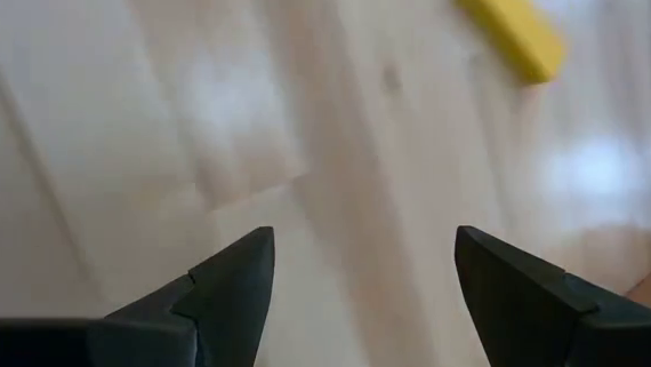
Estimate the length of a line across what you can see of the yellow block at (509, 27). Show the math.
Physical size ~ 2.8 cm
Edges: (493, 41), (534, 7)
Size in pixels = sqrt((534 - 493)**2 + (41 - 7)**2) = 53 px
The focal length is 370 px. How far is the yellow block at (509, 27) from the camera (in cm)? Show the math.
Depth = focal length * physical size / size in pixels = 370 * 2.8 / 53 = 19.5 cm
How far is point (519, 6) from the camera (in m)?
0.201
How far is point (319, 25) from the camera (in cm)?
16.2
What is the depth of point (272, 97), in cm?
15.3
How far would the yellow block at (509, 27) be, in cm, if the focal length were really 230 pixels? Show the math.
Depth = focal length * physical size / size in pixels = 230 * 2.8 / 53 = 12.2 cm
